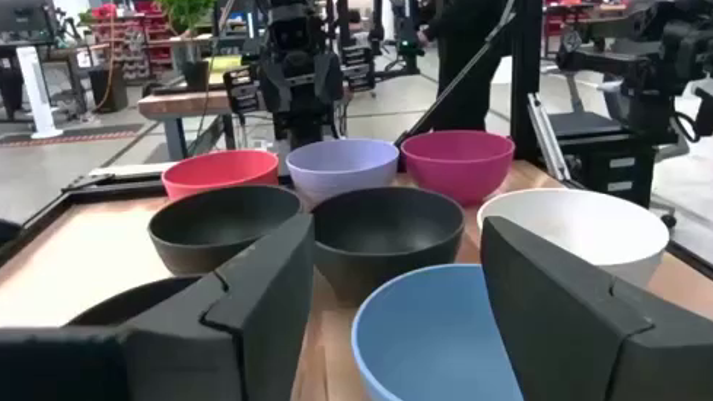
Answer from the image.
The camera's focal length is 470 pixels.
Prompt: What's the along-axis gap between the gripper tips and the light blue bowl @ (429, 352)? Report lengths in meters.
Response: about 0.165 m

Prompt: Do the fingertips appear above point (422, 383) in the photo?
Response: yes

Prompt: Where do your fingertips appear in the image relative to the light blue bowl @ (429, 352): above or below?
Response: above

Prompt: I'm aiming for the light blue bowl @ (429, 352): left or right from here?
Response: right

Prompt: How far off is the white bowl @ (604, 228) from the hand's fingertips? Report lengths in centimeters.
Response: about 40.1 cm

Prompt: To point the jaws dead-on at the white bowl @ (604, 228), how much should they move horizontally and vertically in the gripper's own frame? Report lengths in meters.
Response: right by 0.216 m, then down by 0.159 m

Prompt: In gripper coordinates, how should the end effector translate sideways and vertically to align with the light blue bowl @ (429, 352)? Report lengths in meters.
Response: right by 0.035 m, then down by 0.183 m

